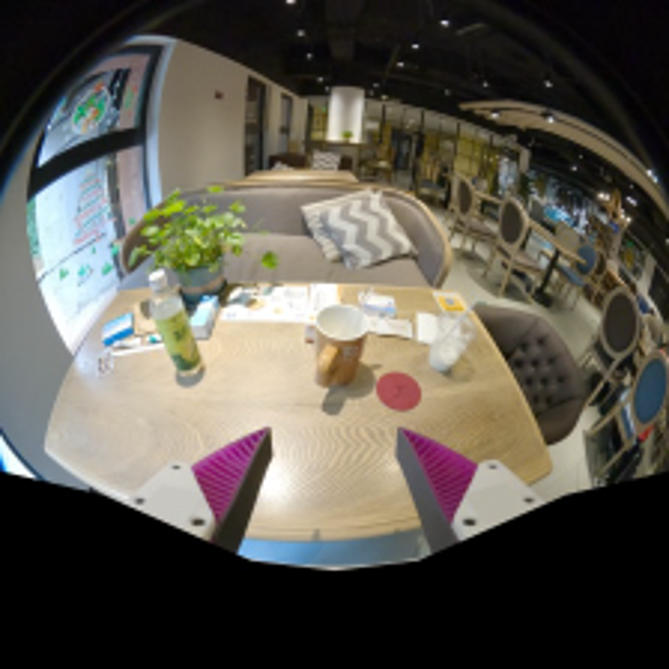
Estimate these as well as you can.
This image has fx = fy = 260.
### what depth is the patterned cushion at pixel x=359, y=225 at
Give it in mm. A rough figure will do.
Roughly 1260 mm

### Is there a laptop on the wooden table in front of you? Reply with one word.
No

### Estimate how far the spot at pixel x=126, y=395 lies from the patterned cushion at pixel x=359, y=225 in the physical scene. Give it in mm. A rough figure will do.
Roughly 1235 mm

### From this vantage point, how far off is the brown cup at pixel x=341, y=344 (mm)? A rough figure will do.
Roughly 396 mm

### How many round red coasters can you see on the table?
There is one round red coaster on the table.

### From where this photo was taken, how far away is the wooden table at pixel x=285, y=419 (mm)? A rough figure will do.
Roughly 416 mm

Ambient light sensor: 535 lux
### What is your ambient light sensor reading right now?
My ambient light sensor reads 535 lux.

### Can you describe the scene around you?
I'm facing a wooden table in what looks like a café, with a mug, a bottle, a leafy potted plant and some papers on it. Behind the table is a grey sofa with a patterned cushion, and there is a large window on the left. More tables and chairs fill the room to the right, under a dark ceiling with small lights.

